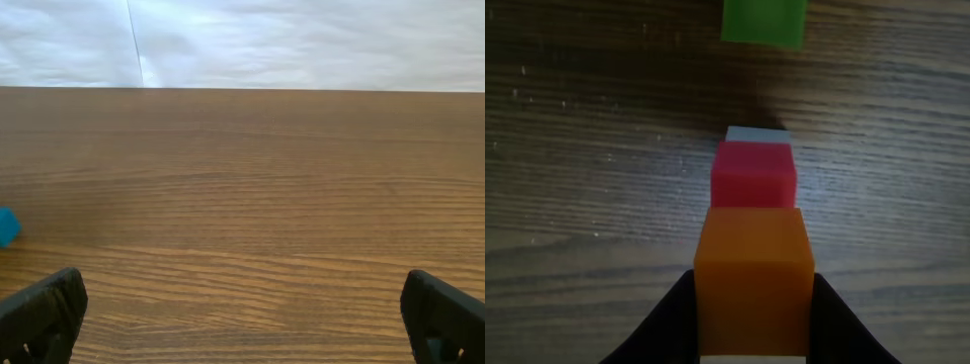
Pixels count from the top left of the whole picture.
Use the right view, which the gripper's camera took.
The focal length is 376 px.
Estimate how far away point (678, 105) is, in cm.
15.5
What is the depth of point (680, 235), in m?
0.179
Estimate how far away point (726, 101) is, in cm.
15.4
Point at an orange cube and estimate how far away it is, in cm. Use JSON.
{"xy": [755, 266], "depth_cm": 8.1}
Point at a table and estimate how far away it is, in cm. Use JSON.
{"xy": [527, 121], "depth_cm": 15.9}
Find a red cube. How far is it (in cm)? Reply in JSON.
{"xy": [753, 174], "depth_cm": 11.3}
